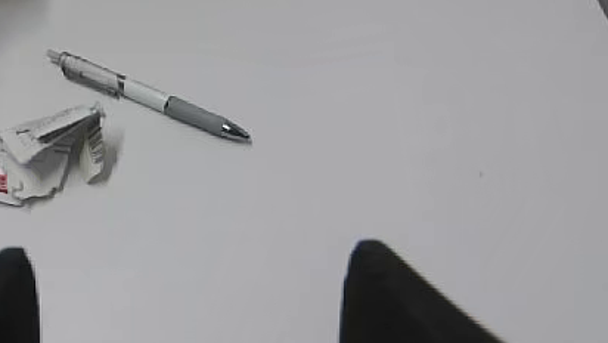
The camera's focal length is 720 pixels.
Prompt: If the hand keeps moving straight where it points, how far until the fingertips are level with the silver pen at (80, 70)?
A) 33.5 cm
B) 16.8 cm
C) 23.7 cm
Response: A

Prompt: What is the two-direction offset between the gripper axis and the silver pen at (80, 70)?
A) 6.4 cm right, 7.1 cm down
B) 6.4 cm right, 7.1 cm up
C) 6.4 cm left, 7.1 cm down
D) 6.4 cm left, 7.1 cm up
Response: C

